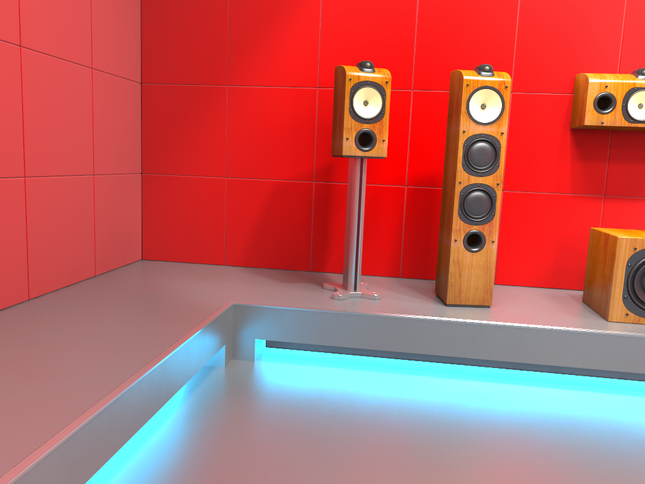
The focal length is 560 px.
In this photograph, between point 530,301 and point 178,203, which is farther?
point 178,203

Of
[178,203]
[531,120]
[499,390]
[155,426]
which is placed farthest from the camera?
[178,203]

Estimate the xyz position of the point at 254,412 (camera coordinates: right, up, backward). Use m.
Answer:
(-0.23, -0.59, -1.92)

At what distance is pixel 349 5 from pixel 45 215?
180 cm

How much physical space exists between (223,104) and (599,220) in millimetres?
2080

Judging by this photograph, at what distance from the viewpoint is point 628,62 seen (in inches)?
108

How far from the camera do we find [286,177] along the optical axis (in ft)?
10.1

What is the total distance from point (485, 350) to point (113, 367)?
1.41 m

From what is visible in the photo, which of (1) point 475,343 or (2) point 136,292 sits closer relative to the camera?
(1) point 475,343

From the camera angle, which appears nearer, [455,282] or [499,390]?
[499,390]

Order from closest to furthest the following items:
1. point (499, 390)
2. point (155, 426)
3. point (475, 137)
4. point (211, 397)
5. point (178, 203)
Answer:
1. point (155, 426)
2. point (211, 397)
3. point (499, 390)
4. point (475, 137)
5. point (178, 203)

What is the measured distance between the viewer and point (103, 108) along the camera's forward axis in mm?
2755

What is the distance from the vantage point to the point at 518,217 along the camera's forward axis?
2.92 m

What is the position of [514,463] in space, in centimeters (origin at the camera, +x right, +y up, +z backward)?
(57, -66, -166)

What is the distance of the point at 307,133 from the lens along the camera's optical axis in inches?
119

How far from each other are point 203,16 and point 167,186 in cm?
95

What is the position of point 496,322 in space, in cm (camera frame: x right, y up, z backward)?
(70, -32, -225)

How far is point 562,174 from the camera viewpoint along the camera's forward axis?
286cm

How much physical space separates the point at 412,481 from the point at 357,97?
1560 mm

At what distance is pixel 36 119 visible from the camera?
7.42 ft

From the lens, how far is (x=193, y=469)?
5.11 ft

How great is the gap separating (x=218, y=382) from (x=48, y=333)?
2.09 ft

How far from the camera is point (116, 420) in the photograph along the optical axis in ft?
4.68
